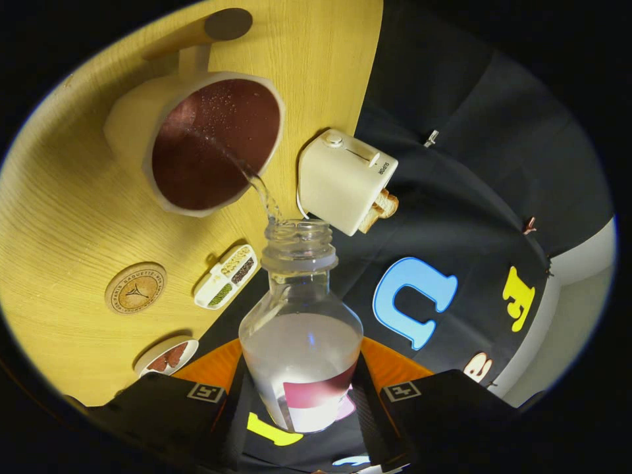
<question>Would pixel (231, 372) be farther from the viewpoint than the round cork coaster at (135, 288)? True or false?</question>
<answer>false</answer>
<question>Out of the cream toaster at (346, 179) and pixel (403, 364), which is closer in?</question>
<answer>pixel (403, 364)</answer>
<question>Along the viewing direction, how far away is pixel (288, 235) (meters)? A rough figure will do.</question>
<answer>0.09</answer>
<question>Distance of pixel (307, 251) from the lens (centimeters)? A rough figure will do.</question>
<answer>9</answer>
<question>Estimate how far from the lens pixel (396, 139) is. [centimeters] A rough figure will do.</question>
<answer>84</answer>
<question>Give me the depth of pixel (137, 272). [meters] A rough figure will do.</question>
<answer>0.17</answer>
